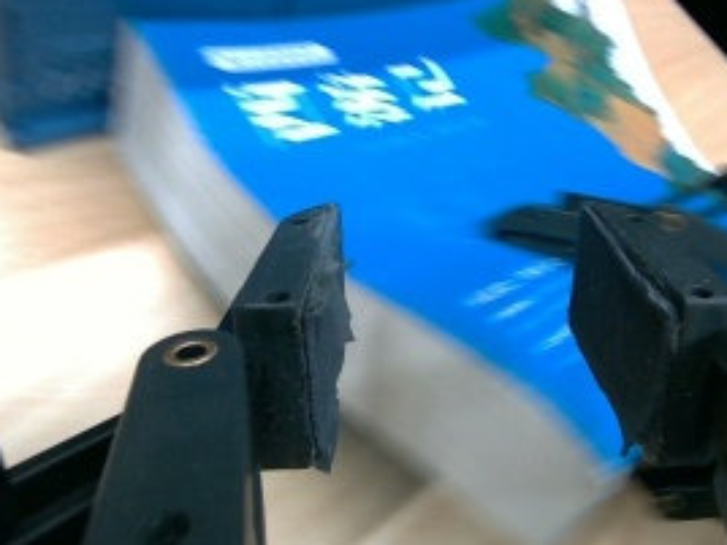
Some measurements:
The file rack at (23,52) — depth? 159mm.
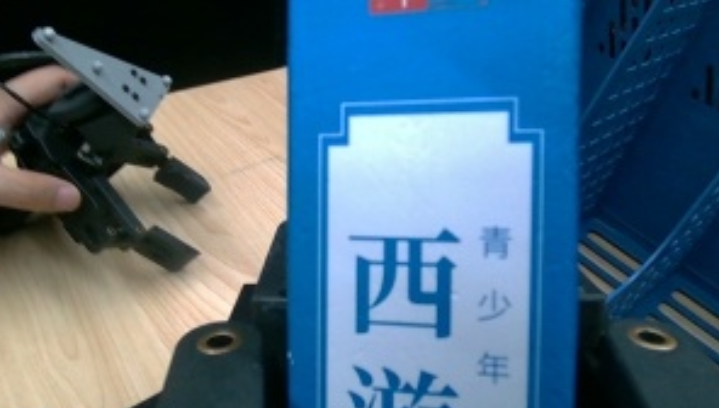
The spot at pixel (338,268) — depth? 68mm.
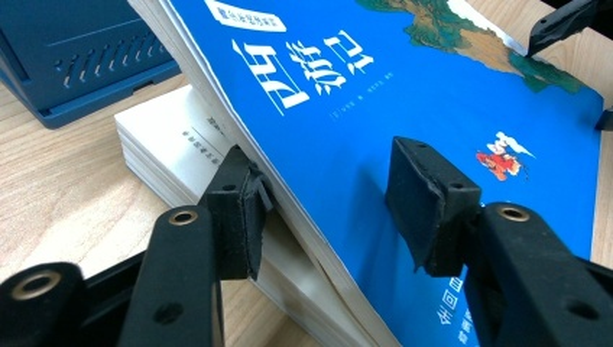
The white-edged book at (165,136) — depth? 116mm.
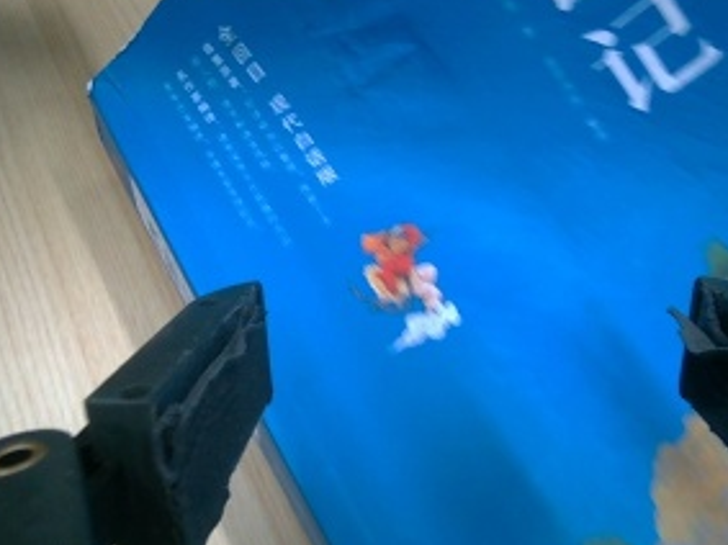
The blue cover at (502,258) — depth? 153mm.
